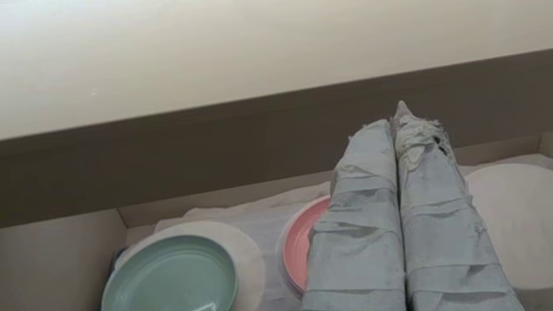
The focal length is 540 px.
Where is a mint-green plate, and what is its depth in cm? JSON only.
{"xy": [173, 288], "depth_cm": 76.4}
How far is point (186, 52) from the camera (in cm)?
46.6
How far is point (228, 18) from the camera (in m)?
0.506
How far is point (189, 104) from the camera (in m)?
0.410
